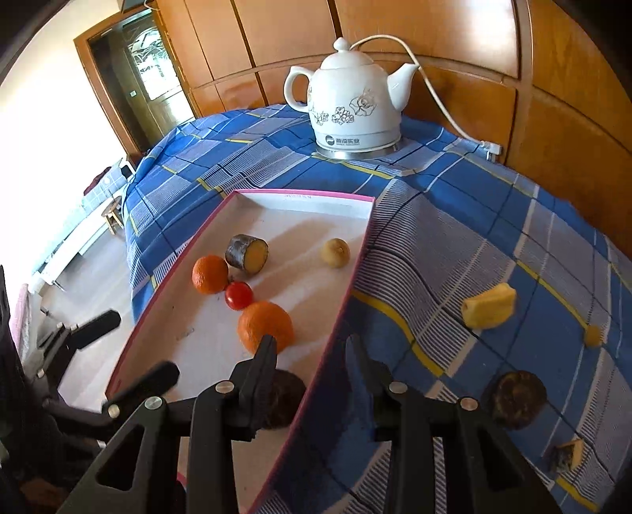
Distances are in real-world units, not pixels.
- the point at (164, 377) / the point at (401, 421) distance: 12.1 centimetres
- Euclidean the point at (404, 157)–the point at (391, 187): 11.1 centimetres
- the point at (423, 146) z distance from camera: 34.6 centimetres
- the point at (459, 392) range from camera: 14.4 centimetres
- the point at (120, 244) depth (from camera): 144.2 centimetres
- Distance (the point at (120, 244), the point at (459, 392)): 207.6 centimetres
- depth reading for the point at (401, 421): 6.0 centimetres
